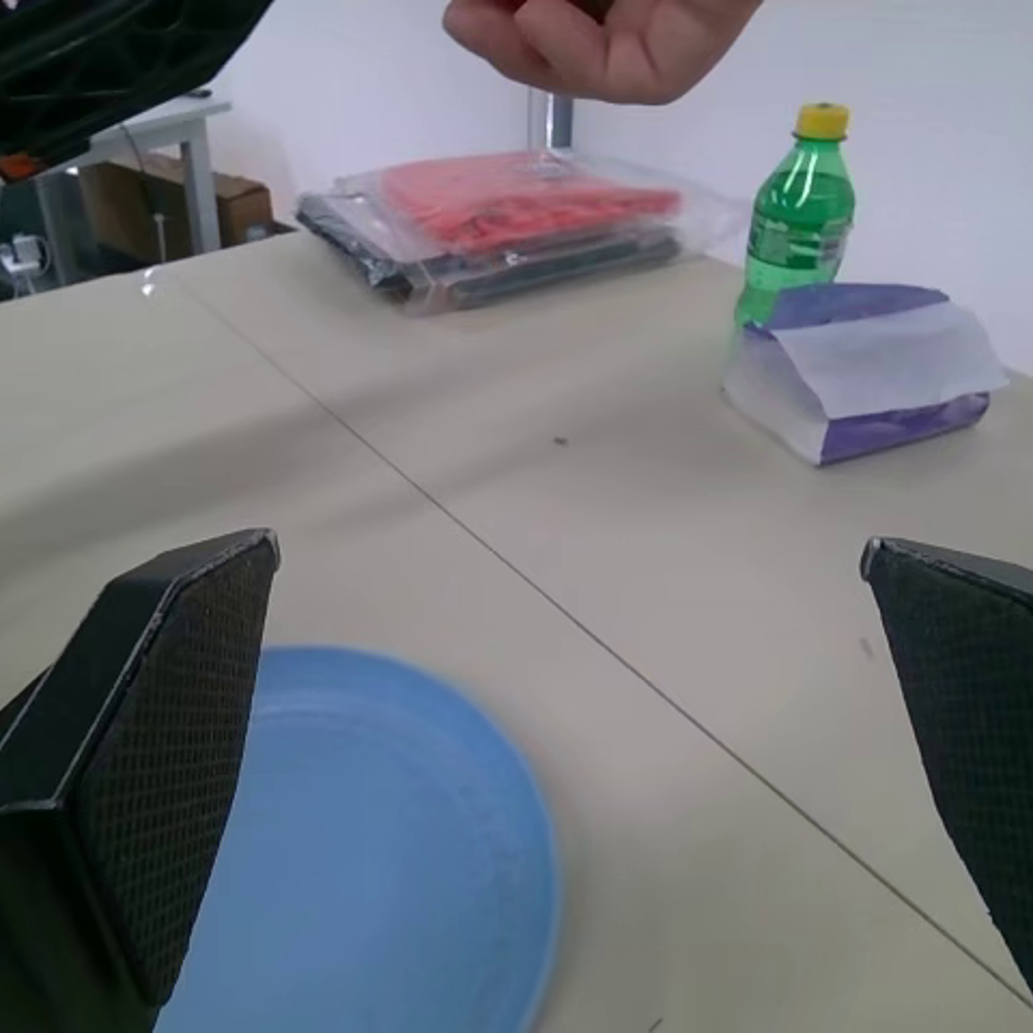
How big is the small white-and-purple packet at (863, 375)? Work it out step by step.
True size ≈ 11.1 cm
Endpoints: (839, 284), (883, 448)
Apparent size = √((883 − 839)² + (448 − 284)²) = 170 px
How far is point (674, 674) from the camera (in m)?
0.379
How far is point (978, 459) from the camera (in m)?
0.518
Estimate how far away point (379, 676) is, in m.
0.355
